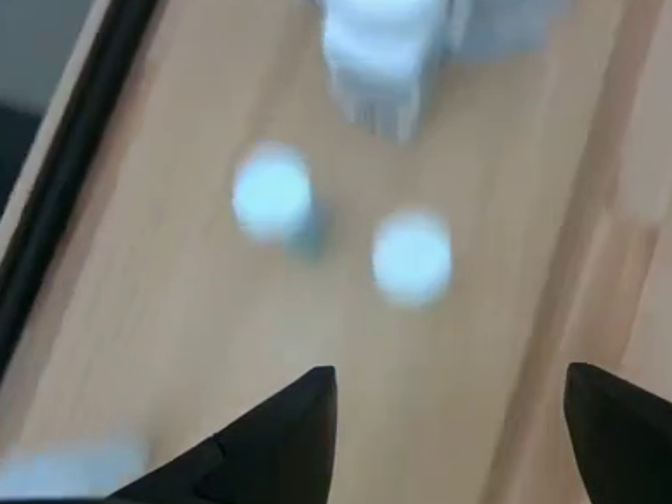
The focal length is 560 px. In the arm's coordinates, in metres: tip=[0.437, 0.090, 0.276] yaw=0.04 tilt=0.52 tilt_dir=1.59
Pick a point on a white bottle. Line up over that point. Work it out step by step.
White bottle: pixel (384, 11)
Where the gripper would land: (421, 392)
Offset right in the image ≈ -0.014 m
Offset up in the image ≈ 0.118 m
Image right, in the arm's axes = (cos(yaw), sin(yaw)) = (cos(0.04), sin(0.04)) = (0.999, 0.040)
Image up, in the arm's axes = (-sin(yaw), cos(yaw)) = (-0.040, 0.999)
Move = offset right × image right + offset up × image up = -0.014 × (0.999, 0.040) + 0.118 × (-0.040, 0.999) = (-0.019, 0.117) m
New position = tip + move = (0.437, 0.090) + (-0.019, 0.117) = (0.418, 0.207) m
Length of the move = √((-0.019)² + 0.117²) = 0.119 m
Already lined up (within 0.02 m)? 0.119 ≥ 0.02, so no
